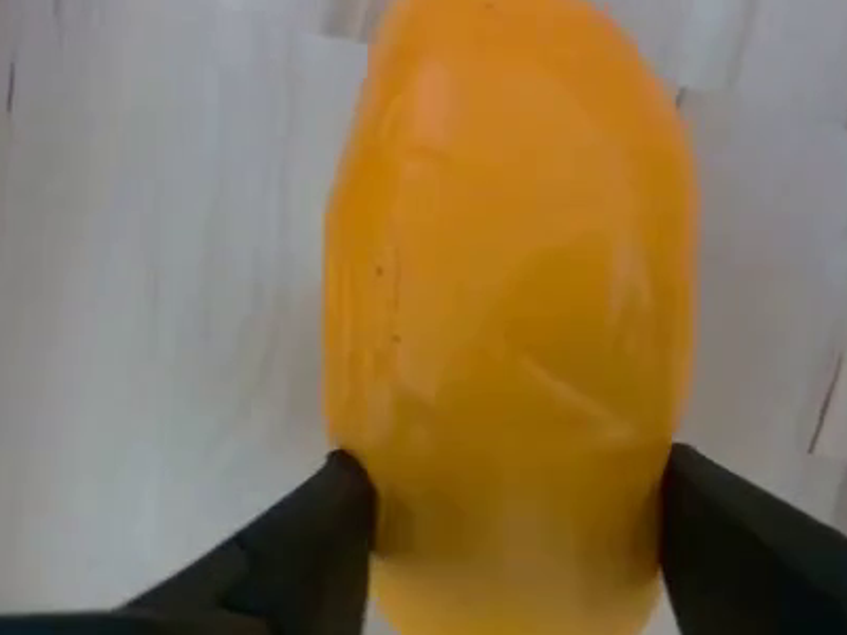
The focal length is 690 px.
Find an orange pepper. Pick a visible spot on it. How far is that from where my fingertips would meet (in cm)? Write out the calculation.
Where the fingertips would meet: pixel (505, 483), depth ≈ 11.0 cm
Orange pepper: pixel (512, 212), depth ≈ 8.9 cm
Forward = object depth - fingertip depth = 8.9 - 11.0 = -2.1 cm
Right of the fingertips ≈ -0.1 cm
Down from the fingertips ≈ -3.9 cm
Distance = √(forward² + right² + down²) = √((-2.1)² + (-0.1)² + (-3.9)²) = 4.4 cm
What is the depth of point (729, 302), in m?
0.14
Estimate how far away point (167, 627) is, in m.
0.05
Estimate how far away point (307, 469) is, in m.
0.15
